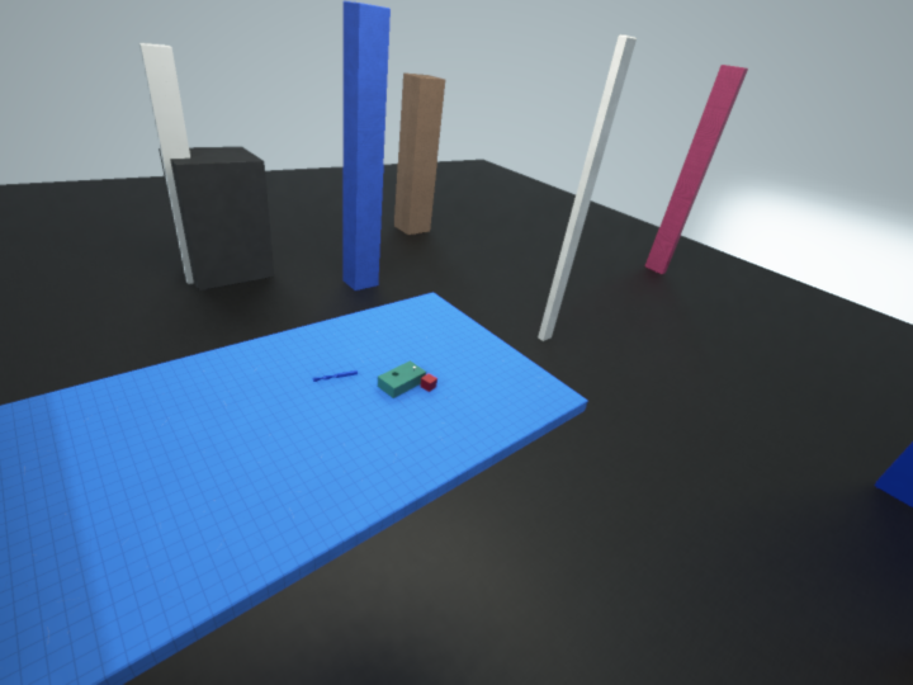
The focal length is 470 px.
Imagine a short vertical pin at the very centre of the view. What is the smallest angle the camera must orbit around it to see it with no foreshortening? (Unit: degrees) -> roughly 33 degrees
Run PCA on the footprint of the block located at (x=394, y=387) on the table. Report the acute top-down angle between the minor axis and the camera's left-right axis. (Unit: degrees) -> roughly 37 degrees
